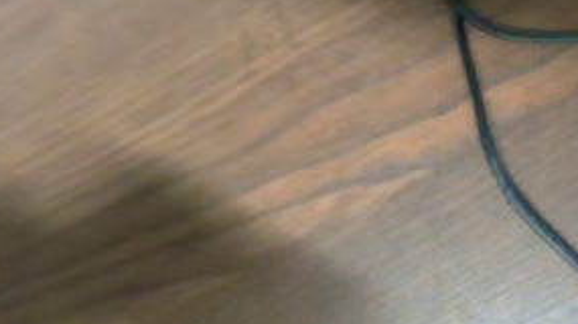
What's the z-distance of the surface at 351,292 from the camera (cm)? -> Approx. 30.4 cm
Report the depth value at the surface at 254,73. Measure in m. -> Approx. 0.328 m
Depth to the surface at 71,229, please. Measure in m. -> Approx. 0.357 m
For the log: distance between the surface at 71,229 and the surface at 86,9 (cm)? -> Approx. 11.8 cm
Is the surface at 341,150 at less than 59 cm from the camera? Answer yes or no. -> Yes
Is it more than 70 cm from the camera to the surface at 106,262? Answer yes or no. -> No
